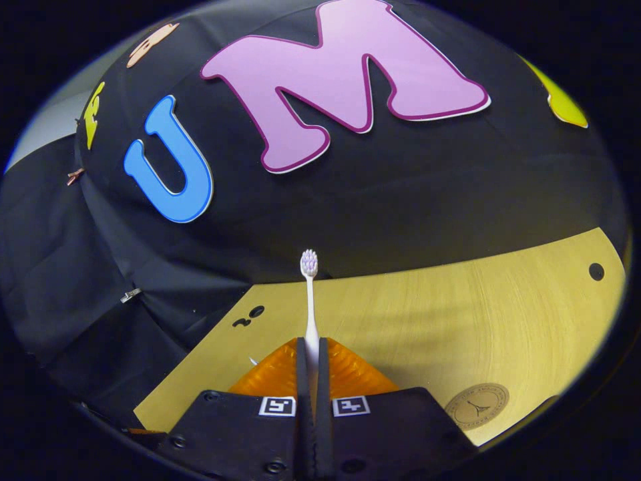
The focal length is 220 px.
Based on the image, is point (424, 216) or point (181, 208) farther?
point (181, 208)

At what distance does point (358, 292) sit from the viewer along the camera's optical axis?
484 mm

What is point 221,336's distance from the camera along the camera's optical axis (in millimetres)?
535

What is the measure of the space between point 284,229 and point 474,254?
0.410 metres

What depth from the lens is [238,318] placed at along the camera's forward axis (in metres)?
0.594

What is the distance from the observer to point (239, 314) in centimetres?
61.3

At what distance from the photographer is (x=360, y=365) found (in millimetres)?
93

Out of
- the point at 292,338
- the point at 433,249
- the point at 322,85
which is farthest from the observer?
the point at 292,338

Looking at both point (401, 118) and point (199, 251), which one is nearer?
point (401, 118)

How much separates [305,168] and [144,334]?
3.469 feet

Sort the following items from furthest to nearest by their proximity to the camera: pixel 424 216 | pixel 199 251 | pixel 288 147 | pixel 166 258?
pixel 166 258 → pixel 199 251 → pixel 424 216 → pixel 288 147

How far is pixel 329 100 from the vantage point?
0.236 meters

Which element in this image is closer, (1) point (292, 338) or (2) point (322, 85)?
(2) point (322, 85)

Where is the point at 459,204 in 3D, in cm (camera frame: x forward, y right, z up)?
(29.8, 23.2, 7.0)

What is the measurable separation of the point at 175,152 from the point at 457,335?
65.1cm

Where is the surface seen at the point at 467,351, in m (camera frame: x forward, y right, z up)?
(0.220, 0.225, -0.182)

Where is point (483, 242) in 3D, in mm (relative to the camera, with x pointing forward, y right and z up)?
(331, 320, 0)

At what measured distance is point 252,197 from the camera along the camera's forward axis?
0.399m

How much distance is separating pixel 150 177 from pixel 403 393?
0.631 metres

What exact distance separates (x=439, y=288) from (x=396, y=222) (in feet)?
0.575

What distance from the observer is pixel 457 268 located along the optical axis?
386 mm

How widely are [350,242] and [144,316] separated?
0.992 metres

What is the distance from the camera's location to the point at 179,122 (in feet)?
0.945
